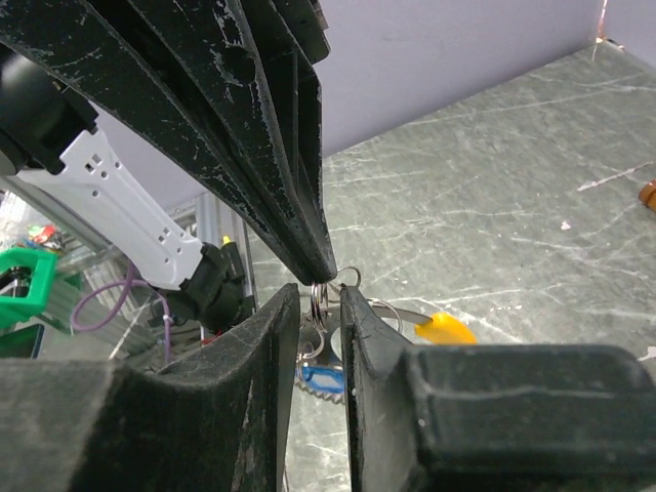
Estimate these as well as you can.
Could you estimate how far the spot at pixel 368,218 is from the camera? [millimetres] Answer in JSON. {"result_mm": 634}
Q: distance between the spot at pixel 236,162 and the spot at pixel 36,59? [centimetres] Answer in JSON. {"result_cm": 4.9}
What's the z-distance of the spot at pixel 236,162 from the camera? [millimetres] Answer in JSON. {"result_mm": 115}
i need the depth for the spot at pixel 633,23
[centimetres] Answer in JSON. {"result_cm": 66.8}
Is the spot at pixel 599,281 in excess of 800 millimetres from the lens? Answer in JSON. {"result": false}
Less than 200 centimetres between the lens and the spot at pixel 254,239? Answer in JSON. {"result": true}
